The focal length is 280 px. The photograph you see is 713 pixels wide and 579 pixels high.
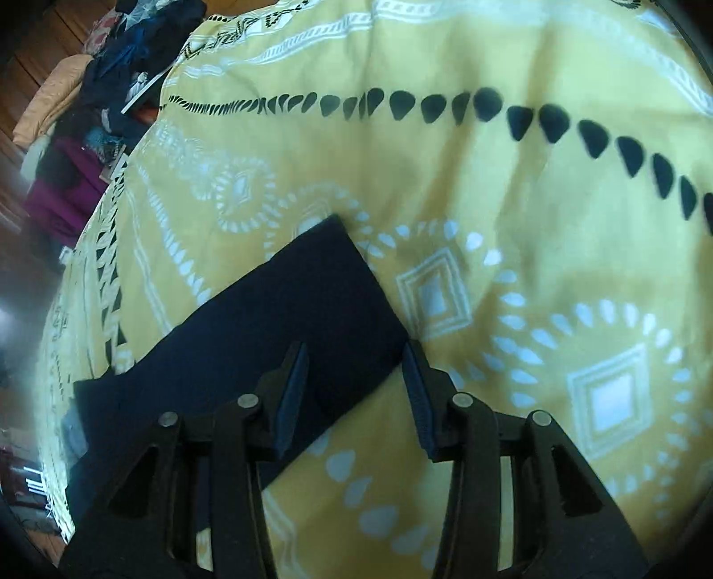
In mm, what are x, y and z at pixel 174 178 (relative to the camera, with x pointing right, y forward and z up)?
(-183, 224, 109)

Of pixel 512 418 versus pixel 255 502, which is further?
pixel 512 418

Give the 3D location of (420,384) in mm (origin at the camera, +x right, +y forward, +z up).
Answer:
(22, 84, -33)

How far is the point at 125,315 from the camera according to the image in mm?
194

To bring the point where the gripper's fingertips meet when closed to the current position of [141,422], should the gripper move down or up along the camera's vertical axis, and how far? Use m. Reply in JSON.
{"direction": "down", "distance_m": 0.061}

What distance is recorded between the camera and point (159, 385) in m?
0.140

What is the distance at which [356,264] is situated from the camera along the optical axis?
0.132 meters

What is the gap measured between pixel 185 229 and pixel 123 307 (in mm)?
120

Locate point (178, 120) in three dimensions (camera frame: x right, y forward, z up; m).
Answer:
(-0.255, 0.287, 0.239)

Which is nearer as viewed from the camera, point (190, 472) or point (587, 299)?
point (190, 472)

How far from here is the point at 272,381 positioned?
3.36 inches

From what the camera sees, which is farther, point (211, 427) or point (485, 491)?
point (211, 427)

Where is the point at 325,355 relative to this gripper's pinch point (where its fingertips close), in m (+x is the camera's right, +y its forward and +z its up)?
(-0.013, -0.009, 0.004)

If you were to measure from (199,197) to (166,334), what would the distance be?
10.7 cm

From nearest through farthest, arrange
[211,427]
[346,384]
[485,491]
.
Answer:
[485,491]
[211,427]
[346,384]

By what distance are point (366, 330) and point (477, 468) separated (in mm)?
80

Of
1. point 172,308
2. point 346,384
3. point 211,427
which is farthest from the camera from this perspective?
point 172,308

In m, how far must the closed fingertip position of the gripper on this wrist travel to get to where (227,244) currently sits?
0.104

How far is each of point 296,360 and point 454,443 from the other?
6.4 cm

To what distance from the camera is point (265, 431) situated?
66mm

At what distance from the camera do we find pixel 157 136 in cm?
33.8

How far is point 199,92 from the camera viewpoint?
0.845ft

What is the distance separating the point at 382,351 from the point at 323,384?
3.0 centimetres

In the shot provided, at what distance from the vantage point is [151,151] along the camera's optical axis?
0.333 m

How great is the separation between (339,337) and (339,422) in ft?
0.131

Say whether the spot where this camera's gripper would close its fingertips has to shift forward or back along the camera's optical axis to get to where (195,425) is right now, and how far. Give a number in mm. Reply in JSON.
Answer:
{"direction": "back", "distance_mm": 65}

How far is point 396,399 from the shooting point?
0.107 meters
